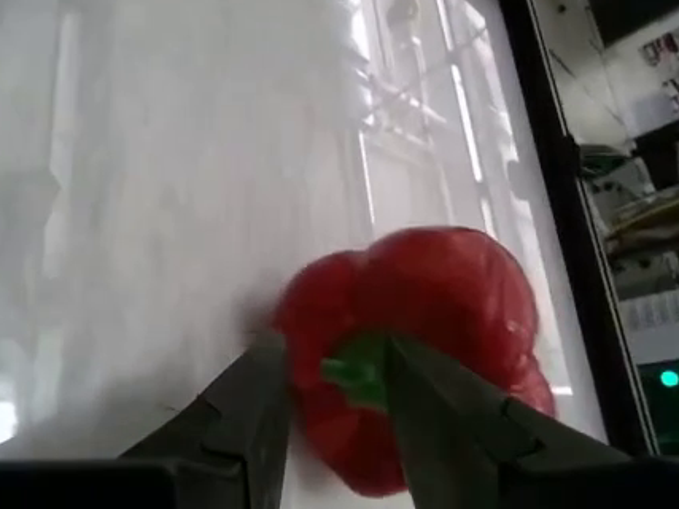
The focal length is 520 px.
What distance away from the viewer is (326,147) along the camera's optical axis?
18.7cm

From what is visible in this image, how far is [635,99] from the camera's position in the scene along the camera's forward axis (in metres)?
4.664

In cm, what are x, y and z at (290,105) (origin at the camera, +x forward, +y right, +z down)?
(17.9, -1.7, -5.1)

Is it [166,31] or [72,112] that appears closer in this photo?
[72,112]

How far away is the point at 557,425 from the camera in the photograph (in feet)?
0.224

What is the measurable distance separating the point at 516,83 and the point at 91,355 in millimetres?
340

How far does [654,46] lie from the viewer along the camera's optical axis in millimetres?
4649

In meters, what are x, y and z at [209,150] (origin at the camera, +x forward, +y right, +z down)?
(0.146, -0.038, -0.030)

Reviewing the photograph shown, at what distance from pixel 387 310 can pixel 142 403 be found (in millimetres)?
61

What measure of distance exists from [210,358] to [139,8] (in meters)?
0.100

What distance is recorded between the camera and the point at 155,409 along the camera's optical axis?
0.364ft

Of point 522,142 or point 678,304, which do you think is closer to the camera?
point 522,142

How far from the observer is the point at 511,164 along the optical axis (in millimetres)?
312

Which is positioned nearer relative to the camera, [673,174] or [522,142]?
[522,142]

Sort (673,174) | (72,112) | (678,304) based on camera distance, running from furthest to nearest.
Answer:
(673,174) → (678,304) → (72,112)

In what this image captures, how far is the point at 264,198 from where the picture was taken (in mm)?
156

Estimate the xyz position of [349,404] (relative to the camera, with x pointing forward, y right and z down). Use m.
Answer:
(0.129, 0.002, 0.038)

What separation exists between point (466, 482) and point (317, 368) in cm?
6.7

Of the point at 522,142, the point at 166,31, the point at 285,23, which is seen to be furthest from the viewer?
the point at 522,142

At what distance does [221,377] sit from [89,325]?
0.044 metres

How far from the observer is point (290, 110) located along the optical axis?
0.178m

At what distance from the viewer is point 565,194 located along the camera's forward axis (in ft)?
1.174

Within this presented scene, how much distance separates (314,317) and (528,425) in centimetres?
7.2
